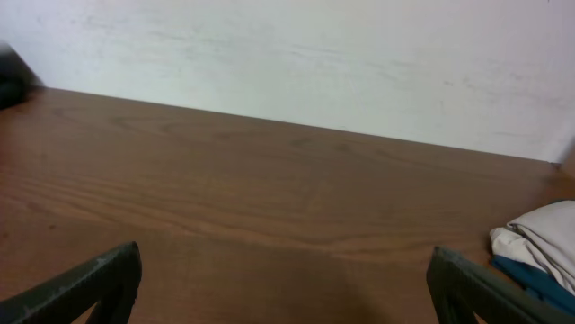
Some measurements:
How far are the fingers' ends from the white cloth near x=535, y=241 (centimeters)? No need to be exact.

36 centimeters

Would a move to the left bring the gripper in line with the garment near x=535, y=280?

no

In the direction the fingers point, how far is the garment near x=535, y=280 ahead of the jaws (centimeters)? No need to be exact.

16 centimeters

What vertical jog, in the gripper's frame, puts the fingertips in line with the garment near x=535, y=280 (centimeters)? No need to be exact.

17 centimeters down

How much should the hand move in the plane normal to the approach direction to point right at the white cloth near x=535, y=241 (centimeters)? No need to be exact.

27 centimeters right and 14 centimeters down

